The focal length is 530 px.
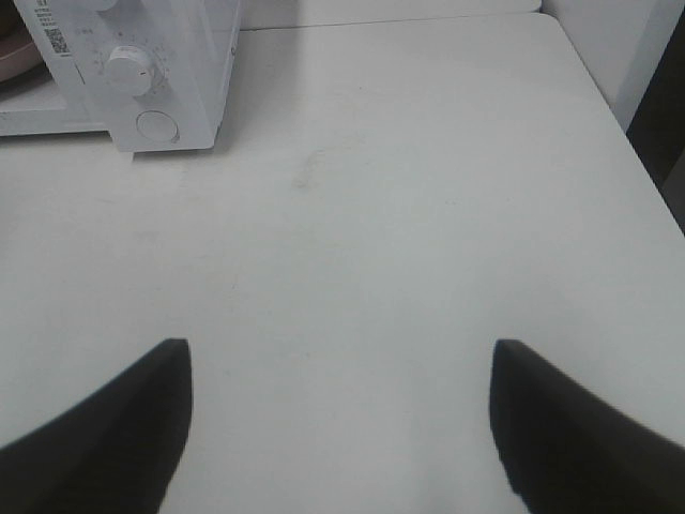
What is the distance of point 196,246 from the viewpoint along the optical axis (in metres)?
0.46

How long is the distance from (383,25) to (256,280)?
416 millimetres

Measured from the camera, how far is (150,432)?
9.4 cm

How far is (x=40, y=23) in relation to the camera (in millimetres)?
417

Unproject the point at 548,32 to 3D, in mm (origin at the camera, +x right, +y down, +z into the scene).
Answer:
(251, -250, 660)

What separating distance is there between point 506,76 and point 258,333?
16.00 inches

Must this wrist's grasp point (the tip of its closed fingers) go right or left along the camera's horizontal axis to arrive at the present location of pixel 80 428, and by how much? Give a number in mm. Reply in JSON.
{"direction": "left", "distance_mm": 38}

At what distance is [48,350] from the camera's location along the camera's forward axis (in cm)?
39.9

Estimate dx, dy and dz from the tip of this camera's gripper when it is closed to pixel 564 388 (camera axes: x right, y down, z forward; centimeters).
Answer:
(3.9, -0.4, -2.5)

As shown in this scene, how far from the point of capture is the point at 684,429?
341 mm

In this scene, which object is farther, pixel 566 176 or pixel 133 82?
pixel 566 176

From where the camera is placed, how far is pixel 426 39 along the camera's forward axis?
66.0cm

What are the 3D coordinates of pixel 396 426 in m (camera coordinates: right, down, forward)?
(0.035, 0.123, 0.349)

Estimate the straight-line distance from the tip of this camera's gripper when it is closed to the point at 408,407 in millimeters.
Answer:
255

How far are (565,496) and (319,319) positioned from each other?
12.70 inches

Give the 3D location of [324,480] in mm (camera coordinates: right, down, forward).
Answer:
(-11, 149, 330)

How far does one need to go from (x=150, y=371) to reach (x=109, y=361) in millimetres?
329

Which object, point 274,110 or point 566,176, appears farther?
point 274,110

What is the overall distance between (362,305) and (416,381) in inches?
2.86

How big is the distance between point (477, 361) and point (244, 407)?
164 millimetres

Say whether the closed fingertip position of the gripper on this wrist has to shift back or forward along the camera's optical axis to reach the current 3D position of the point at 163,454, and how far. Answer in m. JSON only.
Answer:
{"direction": "back", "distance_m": 0.019}

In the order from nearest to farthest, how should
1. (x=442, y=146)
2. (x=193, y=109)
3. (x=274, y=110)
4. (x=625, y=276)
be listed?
(x=625, y=276), (x=193, y=109), (x=442, y=146), (x=274, y=110)

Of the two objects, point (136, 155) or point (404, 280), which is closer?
point (404, 280)

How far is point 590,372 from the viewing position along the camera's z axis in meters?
0.37

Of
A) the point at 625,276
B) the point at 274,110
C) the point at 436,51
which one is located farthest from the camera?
the point at 436,51

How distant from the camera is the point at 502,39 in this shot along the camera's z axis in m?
0.65

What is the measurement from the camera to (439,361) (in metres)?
0.38
